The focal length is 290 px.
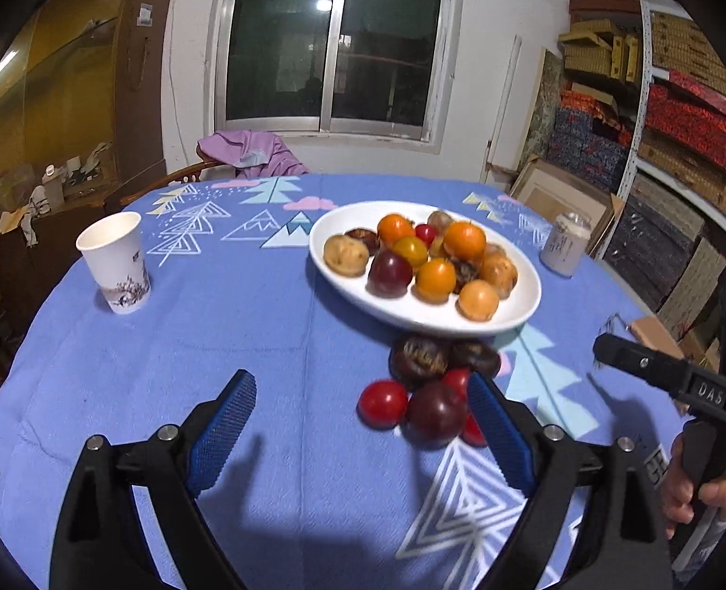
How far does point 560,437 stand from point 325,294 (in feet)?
0.767

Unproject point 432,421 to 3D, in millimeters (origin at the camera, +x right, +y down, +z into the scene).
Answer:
(40, 73, 152)

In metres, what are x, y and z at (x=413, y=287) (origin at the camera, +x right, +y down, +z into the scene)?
(0.050, -0.008, 0.284)

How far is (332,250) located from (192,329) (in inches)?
5.80

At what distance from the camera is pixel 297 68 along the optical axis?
1058mm

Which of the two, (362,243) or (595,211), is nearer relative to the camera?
(362,243)

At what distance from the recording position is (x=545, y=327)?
27.1 centimetres

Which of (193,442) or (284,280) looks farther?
(284,280)

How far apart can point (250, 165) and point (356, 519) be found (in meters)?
1.084

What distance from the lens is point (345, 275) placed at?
0.275 metres

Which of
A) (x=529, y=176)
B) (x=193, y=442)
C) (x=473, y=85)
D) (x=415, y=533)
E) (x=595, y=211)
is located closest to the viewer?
(x=193, y=442)

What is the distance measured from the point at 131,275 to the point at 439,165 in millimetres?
1481

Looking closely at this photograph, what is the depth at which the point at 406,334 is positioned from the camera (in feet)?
0.711

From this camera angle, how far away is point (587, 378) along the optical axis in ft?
0.703

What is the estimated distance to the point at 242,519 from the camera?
0.370 ft

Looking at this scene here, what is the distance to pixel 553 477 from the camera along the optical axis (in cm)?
4.9

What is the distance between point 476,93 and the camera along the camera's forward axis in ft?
3.709

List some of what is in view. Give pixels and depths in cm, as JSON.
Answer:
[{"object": "paper cup", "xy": [115, 264], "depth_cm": 18.3}, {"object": "red tomato", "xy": [382, 403], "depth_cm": 16.4}, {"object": "white plate", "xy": [525, 310], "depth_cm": 24.2}, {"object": "drink can", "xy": [564, 248], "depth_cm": 34.5}, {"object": "dark plum", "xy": [436, 412], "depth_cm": 15.3}]
